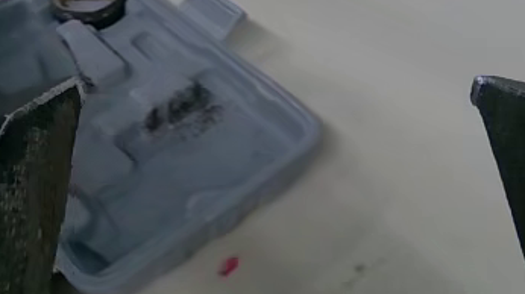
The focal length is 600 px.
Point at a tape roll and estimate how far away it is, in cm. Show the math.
Location: (93, 0)
Endpoints: (50, 3), (125, 3)
Size in the image = 125 - 50 = 75 px
Physical size ≈ 4.4 cm
Depth = focal length * physical size / size in the image = 600 * 4.4 / 75 = 35.2 cm
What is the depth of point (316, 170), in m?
0.251
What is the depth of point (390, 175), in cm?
24.9
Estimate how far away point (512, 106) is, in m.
0.090
